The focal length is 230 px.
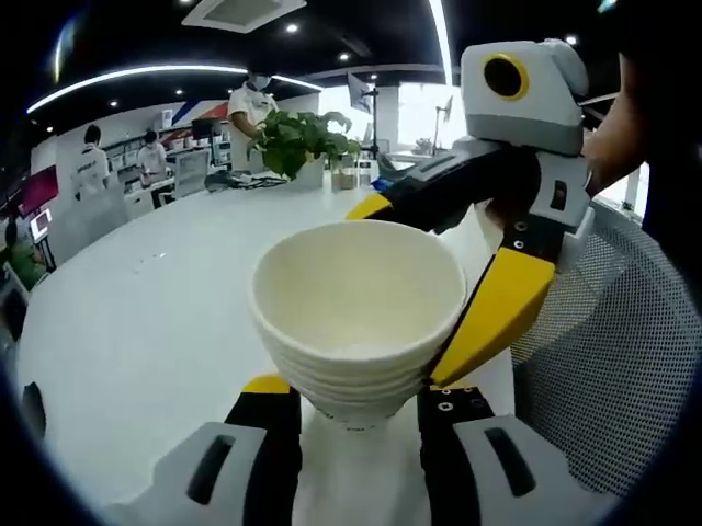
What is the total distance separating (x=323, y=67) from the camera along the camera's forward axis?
3.84 meters

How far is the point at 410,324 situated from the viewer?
3.94 inches

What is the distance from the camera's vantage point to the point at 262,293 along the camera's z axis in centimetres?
7.6

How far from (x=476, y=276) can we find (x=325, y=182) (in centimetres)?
73.9

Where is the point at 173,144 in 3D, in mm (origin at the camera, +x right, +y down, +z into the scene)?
(-3900, -2544, 3337)

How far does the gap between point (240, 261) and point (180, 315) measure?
5.50 inches

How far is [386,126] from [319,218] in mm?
5273

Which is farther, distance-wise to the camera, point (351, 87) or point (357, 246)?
point (351, 87)

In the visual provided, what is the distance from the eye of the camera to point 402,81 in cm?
417.6

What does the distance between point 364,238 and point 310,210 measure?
48.6 centimetres

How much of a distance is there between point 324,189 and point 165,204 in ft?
6.83

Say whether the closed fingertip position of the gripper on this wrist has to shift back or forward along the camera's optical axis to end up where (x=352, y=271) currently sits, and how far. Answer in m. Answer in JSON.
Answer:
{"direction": "back", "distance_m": 0.019}

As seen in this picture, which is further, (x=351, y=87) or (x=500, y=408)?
(x=351, y=87)

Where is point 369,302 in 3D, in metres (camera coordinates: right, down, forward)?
(0.006, 0.019, 0.109)

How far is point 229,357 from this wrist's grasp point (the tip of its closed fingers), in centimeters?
13.6

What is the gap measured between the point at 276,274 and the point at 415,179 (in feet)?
0.30

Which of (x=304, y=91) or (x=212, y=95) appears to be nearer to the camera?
(x=212, y=95)

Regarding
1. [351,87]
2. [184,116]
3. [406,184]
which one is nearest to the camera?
[406,184]

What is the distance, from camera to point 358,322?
4.38 inches

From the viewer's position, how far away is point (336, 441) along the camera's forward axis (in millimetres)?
126

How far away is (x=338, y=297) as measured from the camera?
107 millimetres

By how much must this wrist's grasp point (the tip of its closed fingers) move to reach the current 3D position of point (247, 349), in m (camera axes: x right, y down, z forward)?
(-0.101, 0.033, 0.071)

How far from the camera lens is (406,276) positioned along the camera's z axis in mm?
99

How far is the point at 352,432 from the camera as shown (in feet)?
0.43

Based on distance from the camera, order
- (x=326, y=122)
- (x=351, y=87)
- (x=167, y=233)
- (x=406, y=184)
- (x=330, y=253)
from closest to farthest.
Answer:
1. (x=330, y=253)
2. (x=406, y=184)
3. (x=167, y=233)
4. (x=326, y=122)
5. (x=351, y=87)

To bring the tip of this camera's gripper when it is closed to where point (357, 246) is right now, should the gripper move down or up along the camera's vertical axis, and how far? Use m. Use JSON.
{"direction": "up", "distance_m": 0.058}

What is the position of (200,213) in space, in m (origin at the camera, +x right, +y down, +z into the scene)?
(-0.490, -0.156, 0.603)
